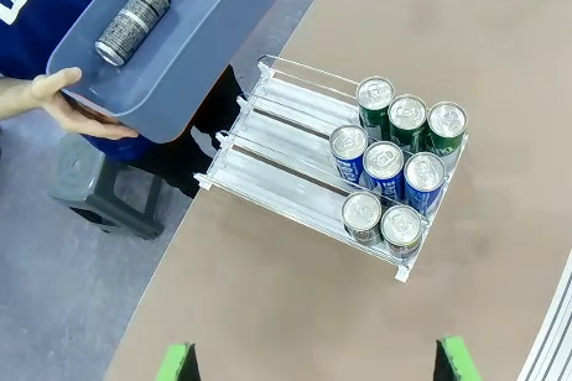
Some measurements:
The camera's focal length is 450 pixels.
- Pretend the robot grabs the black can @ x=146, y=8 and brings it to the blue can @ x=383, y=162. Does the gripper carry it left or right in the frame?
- Right.
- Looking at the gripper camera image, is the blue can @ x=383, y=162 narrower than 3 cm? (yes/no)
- No.
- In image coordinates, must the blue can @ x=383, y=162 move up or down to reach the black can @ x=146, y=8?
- Up.
